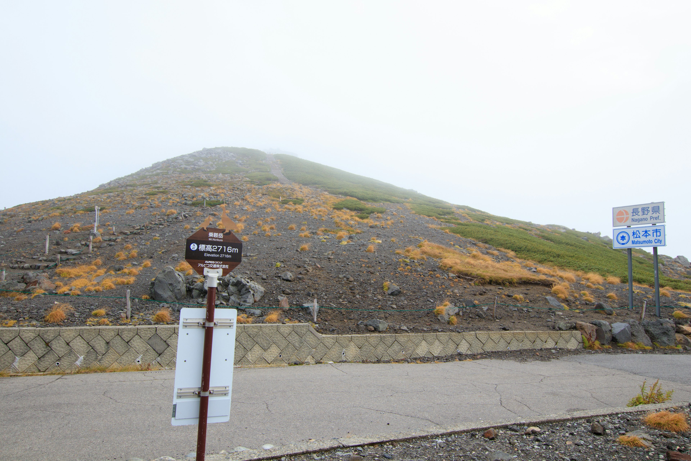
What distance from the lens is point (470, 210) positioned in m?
62.3

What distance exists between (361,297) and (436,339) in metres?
3.95

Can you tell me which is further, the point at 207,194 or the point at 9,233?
the point at 207,194

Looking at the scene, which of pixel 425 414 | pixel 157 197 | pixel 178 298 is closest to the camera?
pixel 425 414

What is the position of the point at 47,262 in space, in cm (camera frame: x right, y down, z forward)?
(-1373, 148, 1638)

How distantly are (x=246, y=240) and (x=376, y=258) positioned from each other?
7.26 m

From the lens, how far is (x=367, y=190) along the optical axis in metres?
61.9

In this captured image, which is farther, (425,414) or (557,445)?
(425,414)

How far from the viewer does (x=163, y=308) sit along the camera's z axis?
10.8 m

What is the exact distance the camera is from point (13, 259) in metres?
16.5

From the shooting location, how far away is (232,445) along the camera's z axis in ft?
14.1

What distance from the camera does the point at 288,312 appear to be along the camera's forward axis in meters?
11.5

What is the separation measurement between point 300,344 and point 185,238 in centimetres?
1340

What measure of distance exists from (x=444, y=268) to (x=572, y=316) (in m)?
5.96

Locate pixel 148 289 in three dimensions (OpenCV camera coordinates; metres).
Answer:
(-6.86, 2.06, 12.34)

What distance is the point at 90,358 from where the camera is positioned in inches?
299

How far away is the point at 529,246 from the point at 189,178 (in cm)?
4447

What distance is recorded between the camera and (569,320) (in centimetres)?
1321

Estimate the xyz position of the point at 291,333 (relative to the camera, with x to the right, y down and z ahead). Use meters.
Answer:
(-1.39, 2.64, 9.11)

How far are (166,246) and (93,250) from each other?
3574 millimetres

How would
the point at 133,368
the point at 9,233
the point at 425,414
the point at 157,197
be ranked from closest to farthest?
the point at 425,414, the point at 133,368, the point at 9,233, the point at 157,197

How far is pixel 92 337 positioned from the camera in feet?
25.2

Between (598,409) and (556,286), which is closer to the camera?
(598,409)
